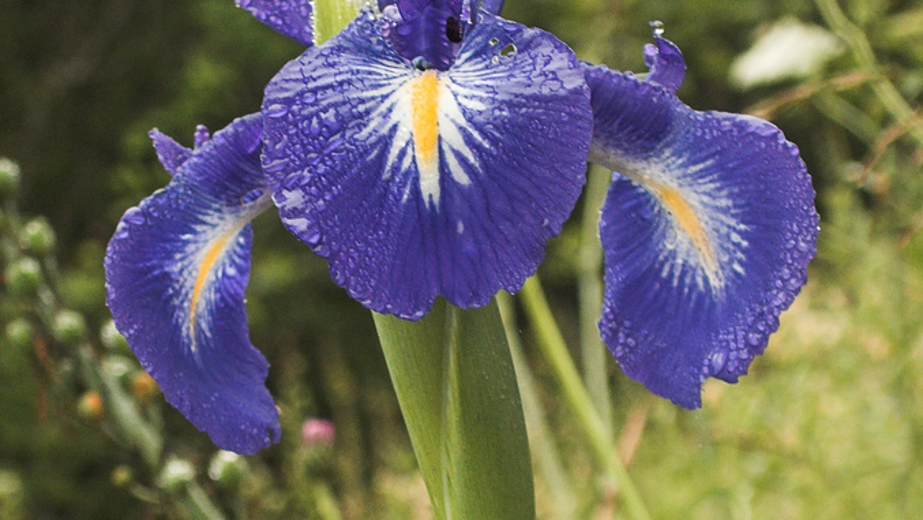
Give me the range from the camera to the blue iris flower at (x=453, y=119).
Approximately 11.0 in.

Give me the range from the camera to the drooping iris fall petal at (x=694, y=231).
Approximately 11.9 in.

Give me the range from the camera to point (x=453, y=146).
Approximately 10.9 in.

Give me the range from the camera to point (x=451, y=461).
Approximately 11.1 in.

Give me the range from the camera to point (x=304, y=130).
Approximately 10.8 in.

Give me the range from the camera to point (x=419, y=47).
Approximately 11.8 in.

